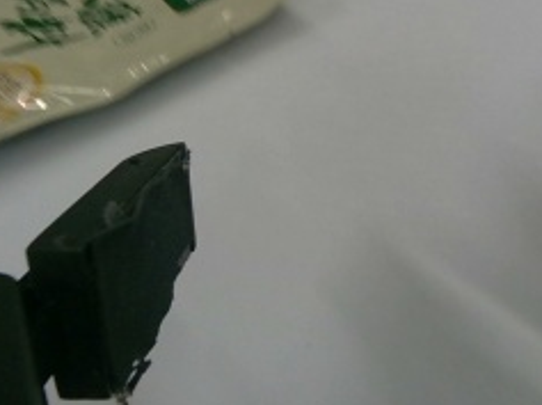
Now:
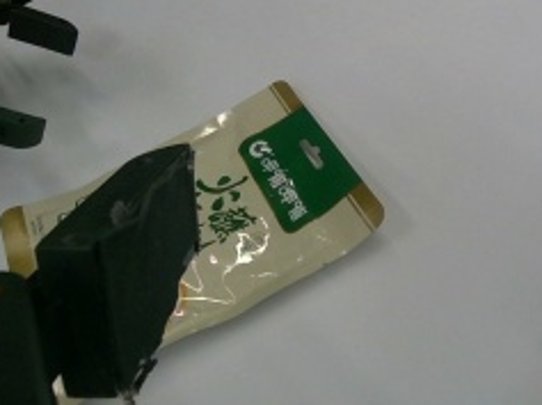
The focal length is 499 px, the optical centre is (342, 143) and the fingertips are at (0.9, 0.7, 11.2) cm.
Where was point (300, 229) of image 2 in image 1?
[198, 10]
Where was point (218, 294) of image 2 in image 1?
[89, 84]
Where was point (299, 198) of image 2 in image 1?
out of view
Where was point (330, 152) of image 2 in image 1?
out of view
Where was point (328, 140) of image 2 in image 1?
out of view
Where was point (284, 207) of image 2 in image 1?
out of view
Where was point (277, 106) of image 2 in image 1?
out of view
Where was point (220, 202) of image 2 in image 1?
out of view
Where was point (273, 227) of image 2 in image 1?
[162, 13]
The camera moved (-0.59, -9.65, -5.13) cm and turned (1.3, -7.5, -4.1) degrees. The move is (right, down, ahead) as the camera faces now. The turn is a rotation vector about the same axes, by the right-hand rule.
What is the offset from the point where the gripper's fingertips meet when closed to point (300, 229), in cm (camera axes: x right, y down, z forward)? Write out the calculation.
Match in image 1: (198, 10)
Lens distortion: small
Corrected for the turn = (198, 10) rotated by (-1.3, 7.5, 4.1) degrees = (276, 18)
Shift in y = 18 − 229 = -211 px
Pixels from centre = 18 − 143 = -125 px
Depth = (focal length × move down − pixels from centre × move ahead) ÷ shift = (499 × (-9.65) − (-125) × (-5.13)) ÷ (-211) = (-4815.35 − 641.25) ÷ (-211) = -5456.6 ÷ (-211) = 25.9 cm
Right of the camera = (x − centre x) × depth ÷ focal length = (300 − 342) × 25.9 ÷ 499 = -2.2 cm
Down from the camera = (y − centre y) × depth ÷ focal length = (229 − 143) × 25.9 ÷ 499 = 4.5 cm
From the fingertips = (right, down, depth) − fingertips = (-2.2, 4.5, 25.9) − (0.9, 0.7, 11.2) = (-3.1, 3.8, 14.7) cm
Between the fingers? no
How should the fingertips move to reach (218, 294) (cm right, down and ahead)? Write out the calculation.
Match in image 1: (89, 84)
Lens distortion: small
Corrected for the turn = (89, 84) rotated by (-1.3, 7.5, 4.1) degrees = (171, 84)
Shift in y = 84 − 294 = -210 px
Pixels from centre = 84 − 143 = -59 px
Depth = (focal length × move down − pixels from centre × move ahead) ÷ shift = (499 × (-9.65) − (-59) × (-5.13)) ÷ (-210) = (-4815.35 − 302.67) ÷ (-210) = -5118.02 ÷ (-210) = 24.4 cm
Right of the camera = (x − centre x) × depth ÷ focal length = (218 − 342) × 24.4 ÷ 499 = -6.1 cm
Down from the camera = (y − centre y) × depth ÷ focal length = (294 − 143) × 24.4 ÷ 499 = 7.4 cm
From the fingertips = (right, down, depth) − fingertips = (-6.1, 7.4, 24.4) − (0.9, 0.7, 11.2) = (-7.0, 6.7, 13.2) cm
Between the fingers? no
